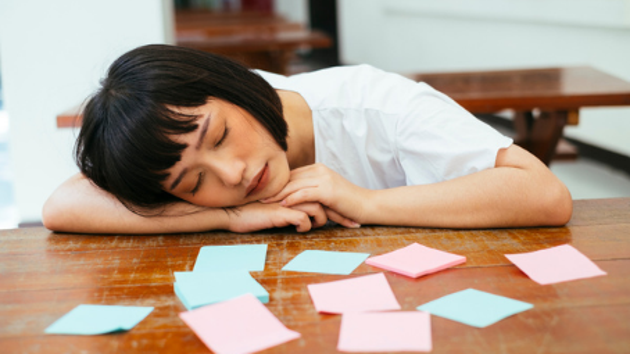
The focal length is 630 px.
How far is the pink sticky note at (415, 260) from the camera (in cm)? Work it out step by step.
Edges: (365, 262), (466, 259)
True size: about 14.2 cm
Size in the image = sqrt((466 - 365)^2 + (262 - 259)^2) = 101 px
Depth = focal length * true size / size in the image = 630 * 14.2 / 101 = 88.6 cm
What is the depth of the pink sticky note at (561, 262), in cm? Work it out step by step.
Edges: (505, 254), (605, 274)
True size: about 13.7 cm
Size in the image = sqrt((605 - 505)^2 + (274 - 254)^2) = 102 px
Depth = focal length * true size / size in the image = 630 * 13.7 / 102 = 84.6 cm
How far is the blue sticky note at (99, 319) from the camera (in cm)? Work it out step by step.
Edges: (45, 332), (153, 307)
True size: about 13.1 cm
Size in the image = sqrt((153 - 45)^2 + (332 - 307)^2) = 111 px
Depth = focal length * true size / size in the image = 630 * 13.1 / 111 = 74.4 cm
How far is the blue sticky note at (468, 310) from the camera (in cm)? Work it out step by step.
Edges: (417, 307), (533, 305)
True size: about 13.3 cm
Size in the image = sqrt((533 - 417)^2 + (307 - 305)^2) = 116 px
Depth = focal length * true size / size in the image = 630 * 13.3 / 116 = 72.2 cm
